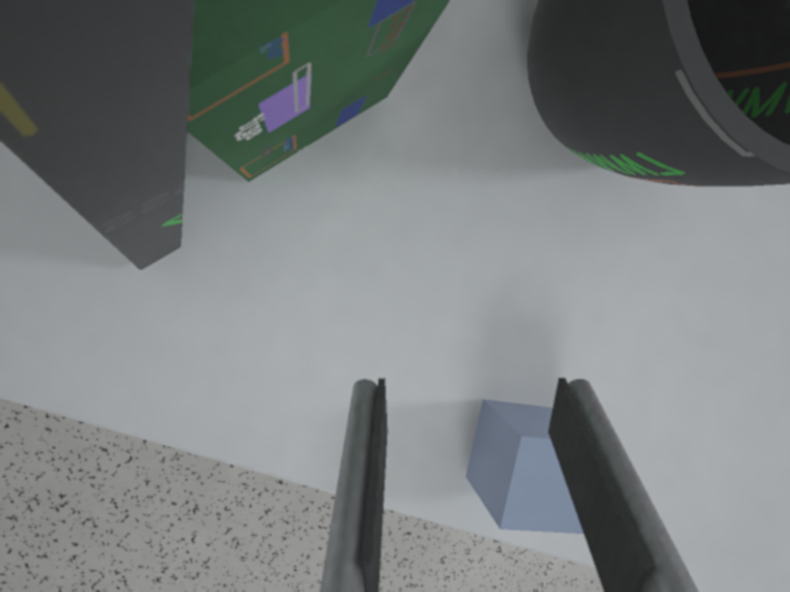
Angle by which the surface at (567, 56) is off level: 83 deg
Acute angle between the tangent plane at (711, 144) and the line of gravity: 1 deg
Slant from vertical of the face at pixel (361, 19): 0 deg
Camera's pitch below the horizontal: 76 deg
